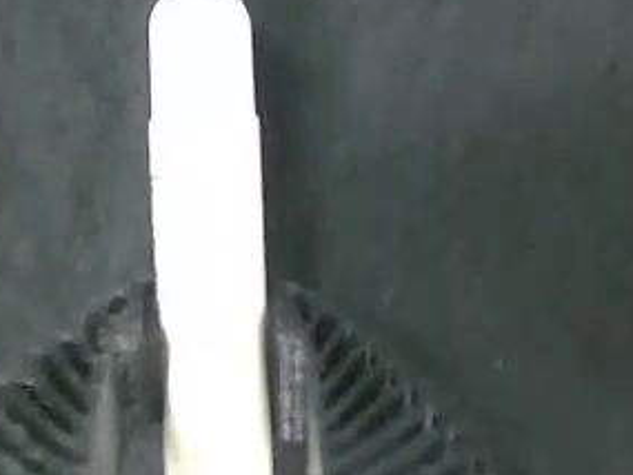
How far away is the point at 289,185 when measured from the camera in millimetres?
132

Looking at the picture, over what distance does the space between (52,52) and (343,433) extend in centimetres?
6.2

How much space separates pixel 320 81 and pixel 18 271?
0.048 meters

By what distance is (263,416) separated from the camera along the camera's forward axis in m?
0.125

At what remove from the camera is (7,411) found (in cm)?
10.2

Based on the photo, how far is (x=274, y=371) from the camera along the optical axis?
0.123 m

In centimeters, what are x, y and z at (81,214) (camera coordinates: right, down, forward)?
(-3.1, -0.3, 13.2)

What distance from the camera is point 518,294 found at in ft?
0.450

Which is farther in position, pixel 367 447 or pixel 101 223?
pixel 101 223

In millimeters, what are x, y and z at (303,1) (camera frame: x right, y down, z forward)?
(-2, -30, 127)

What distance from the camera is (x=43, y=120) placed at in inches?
5.09

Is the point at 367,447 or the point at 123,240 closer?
the point at 367,447

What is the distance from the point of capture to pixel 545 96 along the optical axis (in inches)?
5.15

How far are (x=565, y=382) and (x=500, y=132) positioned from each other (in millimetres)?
36

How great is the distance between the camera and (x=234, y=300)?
12.0cm

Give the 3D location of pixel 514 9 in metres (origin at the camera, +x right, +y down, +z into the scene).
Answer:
(0.025, -0.029, 0.128)

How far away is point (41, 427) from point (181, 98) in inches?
1.57

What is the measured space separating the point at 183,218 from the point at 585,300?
0.057 meters

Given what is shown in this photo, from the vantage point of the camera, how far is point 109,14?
126 millimetres

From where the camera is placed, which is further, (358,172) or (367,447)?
(358,172)
